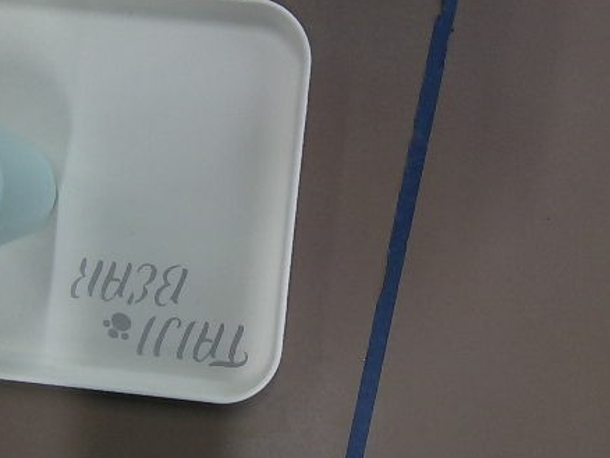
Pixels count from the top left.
Estimate depth: the point at (515, 11).
361 mm, roughly.
what is distance of the tray at (191, 137) to the camera
The depth is 366 mm.
Find the distance between the point at (259, 109) and the camera.
I'd say 364 mm.
What's the distance to the point at (178, 312) from the camera position?
Roughly 368 mm from the viewpoint.
What's the distance from my viewpoint to the point at (42, 354)?
About 370 mm.
